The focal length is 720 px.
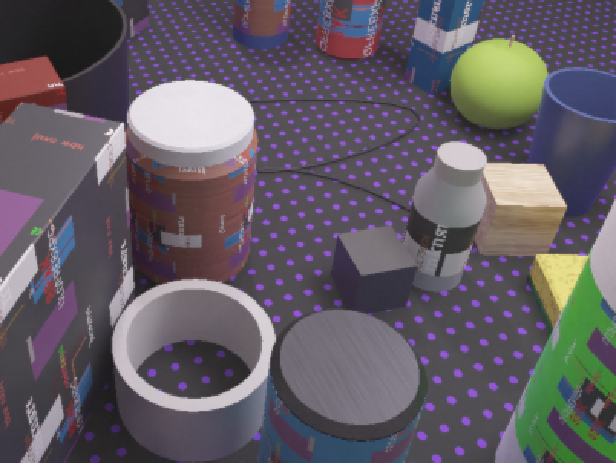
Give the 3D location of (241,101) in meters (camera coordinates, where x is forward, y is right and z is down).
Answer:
(0.457, -0.043, -0.083)

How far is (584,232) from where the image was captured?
58.8 cm

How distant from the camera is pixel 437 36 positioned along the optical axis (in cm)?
68.1

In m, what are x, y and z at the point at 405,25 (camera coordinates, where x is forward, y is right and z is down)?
(0.826, 0.110, -0.235)

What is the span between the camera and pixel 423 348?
0.485 metres

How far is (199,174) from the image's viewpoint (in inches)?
16.78

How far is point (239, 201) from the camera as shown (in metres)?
0.459

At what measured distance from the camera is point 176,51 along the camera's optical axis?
736mm

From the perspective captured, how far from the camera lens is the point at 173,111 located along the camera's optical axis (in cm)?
44.1

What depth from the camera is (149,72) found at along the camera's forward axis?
0.699 meters

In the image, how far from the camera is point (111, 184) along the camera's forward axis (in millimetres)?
364
